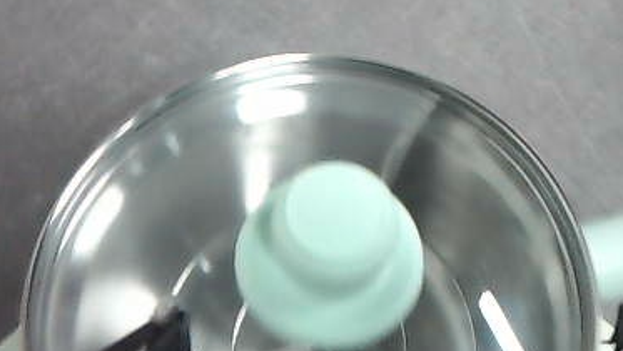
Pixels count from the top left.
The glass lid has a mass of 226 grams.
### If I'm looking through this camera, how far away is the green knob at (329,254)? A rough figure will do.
From the lens, the green knob at (329,254) is about 18 centimetres away.

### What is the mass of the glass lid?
The glass lid has a mass of 226 grams.

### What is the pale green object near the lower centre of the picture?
A lid knob

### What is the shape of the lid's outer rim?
Round

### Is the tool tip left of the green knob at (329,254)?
No

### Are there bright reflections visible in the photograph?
Yes, several bright reflections

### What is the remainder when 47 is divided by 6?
Five

